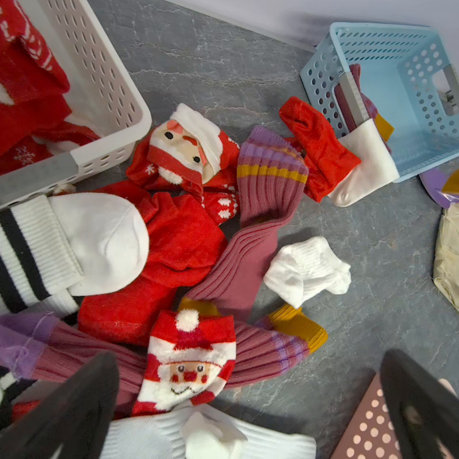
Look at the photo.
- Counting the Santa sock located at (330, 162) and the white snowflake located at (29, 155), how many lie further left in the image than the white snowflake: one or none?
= none
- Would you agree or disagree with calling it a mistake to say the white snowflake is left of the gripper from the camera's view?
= disagree
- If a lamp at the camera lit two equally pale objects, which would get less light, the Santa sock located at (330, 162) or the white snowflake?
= the Santa sock
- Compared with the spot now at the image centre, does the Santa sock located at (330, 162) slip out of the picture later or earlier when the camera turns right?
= later
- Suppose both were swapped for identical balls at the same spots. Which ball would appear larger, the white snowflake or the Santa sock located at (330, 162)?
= the white snowflake
